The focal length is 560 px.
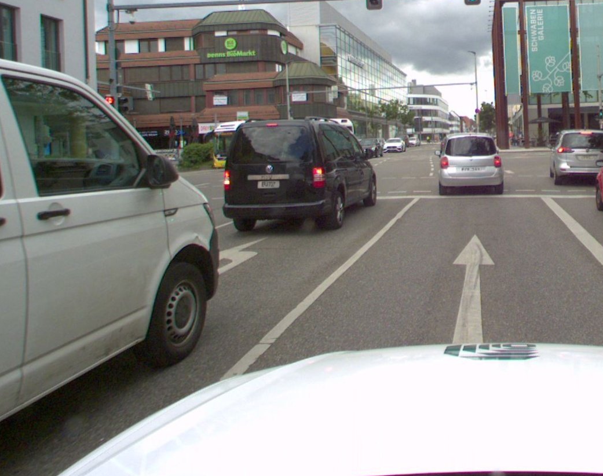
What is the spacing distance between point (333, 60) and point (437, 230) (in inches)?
2772

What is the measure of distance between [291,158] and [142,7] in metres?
10.9

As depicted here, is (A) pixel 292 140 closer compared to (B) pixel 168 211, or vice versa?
(B) pixel 168 211

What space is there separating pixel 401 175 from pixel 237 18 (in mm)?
49080

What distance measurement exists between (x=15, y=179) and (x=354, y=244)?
553 cm

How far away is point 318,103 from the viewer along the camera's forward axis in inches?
2229

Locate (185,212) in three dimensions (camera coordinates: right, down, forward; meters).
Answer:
(-0.74, -0.19, 4.42)

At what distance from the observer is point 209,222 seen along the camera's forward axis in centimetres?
475

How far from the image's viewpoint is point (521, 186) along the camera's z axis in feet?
50.1

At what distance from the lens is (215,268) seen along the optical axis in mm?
4864

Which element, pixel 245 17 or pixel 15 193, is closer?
pixel 15 193

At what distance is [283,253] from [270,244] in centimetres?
80

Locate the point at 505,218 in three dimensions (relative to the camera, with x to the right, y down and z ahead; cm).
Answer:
(363, -24, 973)

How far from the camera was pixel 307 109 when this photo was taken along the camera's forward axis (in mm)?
56452

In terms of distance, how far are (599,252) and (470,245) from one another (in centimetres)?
176

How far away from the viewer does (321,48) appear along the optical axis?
74751 millimetres

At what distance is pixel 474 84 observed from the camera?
4454 centimetres

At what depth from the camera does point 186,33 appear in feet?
222

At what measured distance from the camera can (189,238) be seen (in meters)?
4.43

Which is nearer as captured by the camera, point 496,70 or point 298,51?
point 496,70

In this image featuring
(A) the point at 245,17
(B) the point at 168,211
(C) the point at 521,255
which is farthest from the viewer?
(A) the point at 245,17

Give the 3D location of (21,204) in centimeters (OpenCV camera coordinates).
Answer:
(-119, -19, 311)

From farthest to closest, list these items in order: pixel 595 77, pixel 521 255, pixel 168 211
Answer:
pixel 595 77
pixel 521 255
pixel 168 211
